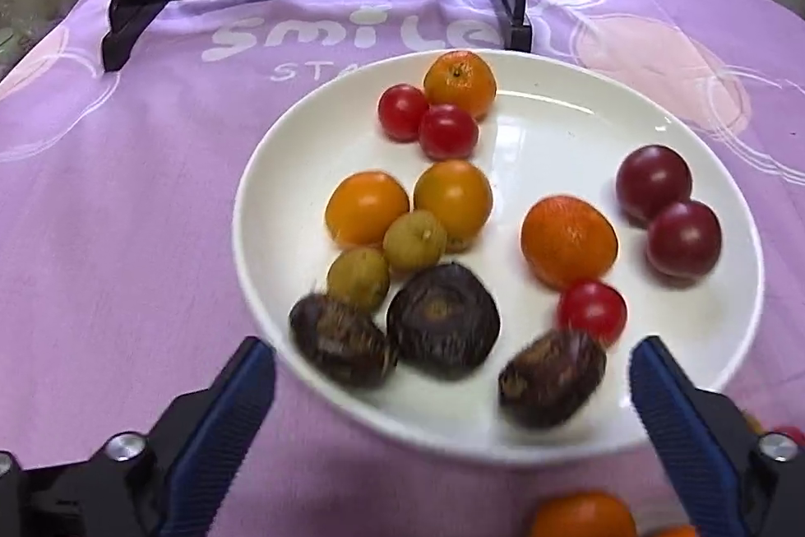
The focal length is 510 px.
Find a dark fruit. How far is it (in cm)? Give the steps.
Pixel: (556, 372)
Endpoints: (511, 418), (592, 337)
Apparent size = √((592 - 511)² + (418 - 337)²) = 115 px
True size ≈ 3.9 cm
Distance = focal length · true size / apparent size = 510 · 3.9 / 115 = 17.3 cm
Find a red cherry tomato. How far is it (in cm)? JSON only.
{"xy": [588, 306], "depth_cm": 19.2}
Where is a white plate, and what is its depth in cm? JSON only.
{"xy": [561, 127], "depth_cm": 30.9}
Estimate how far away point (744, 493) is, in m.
0.062
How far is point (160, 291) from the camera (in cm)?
20.9
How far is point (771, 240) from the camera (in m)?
0.269
